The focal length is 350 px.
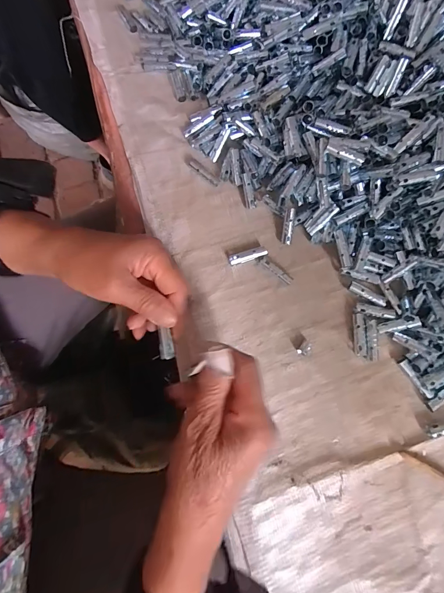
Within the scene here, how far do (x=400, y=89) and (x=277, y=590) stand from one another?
0.47 metres

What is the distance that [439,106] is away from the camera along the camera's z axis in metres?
0.29

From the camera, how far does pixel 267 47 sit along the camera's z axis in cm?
32.8

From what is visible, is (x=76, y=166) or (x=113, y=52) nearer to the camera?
(x=113, y=52)

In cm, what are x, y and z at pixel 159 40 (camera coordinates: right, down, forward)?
(-7.8, -31.8, 37.3)

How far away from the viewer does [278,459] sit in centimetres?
34.3

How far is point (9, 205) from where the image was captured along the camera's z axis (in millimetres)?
281

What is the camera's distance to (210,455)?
0.25 m

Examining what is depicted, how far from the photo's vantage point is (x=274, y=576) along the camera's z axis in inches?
13.05

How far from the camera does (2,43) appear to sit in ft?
1.44

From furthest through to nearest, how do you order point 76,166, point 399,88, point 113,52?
point 76,166 → point 113,52 → point 399,88

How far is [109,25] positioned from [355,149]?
33.3cm

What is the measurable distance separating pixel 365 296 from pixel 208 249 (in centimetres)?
16.7

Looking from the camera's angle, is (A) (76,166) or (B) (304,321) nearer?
(B) (304,321)

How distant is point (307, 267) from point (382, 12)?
10.97 inches

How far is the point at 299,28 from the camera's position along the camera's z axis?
0.31 m

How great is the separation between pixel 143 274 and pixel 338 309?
0.652ft

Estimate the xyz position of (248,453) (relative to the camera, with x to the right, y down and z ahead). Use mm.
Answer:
(19, 97, 255)

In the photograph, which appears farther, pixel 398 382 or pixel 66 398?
pixel 66 398

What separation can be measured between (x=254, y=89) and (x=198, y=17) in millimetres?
124

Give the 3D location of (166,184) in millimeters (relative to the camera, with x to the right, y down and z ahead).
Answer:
(-60, -126, 359)

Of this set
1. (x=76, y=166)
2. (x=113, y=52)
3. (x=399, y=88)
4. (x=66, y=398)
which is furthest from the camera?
(x=76, y=166)

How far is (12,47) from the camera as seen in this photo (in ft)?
1.47
